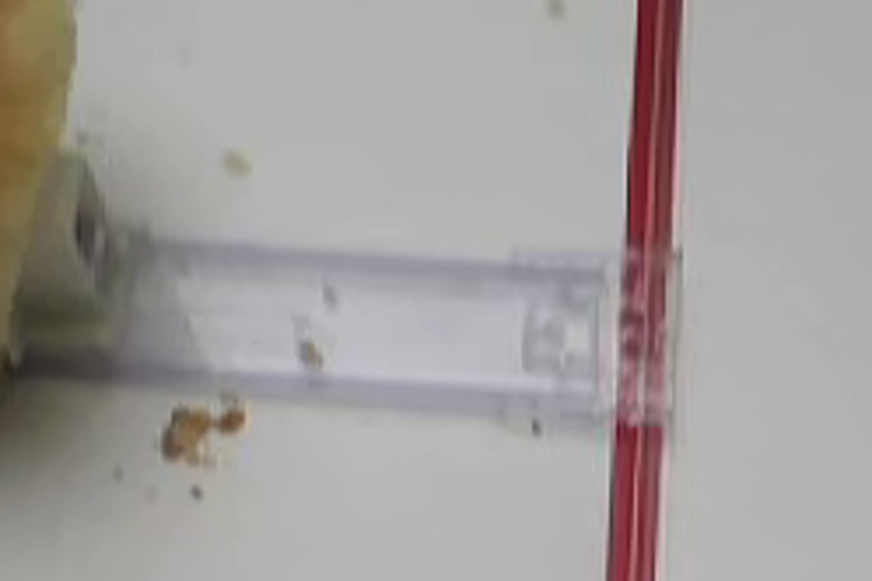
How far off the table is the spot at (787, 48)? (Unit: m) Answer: 0.000 m
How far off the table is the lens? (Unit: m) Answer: 0.320 m
